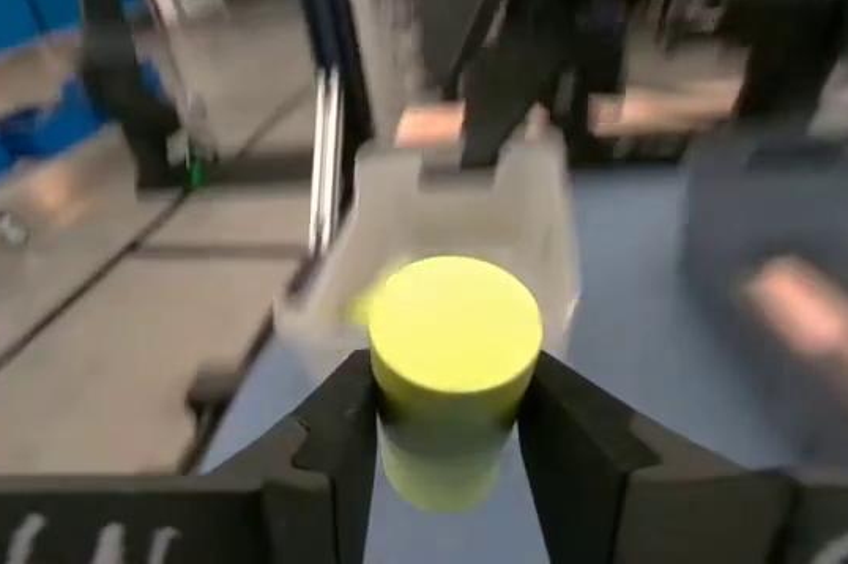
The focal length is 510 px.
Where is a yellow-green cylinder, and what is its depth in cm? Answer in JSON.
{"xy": [453, 363], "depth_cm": 8.1}
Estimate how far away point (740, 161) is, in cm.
29.7
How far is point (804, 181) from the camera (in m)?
0.305
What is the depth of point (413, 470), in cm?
10.2
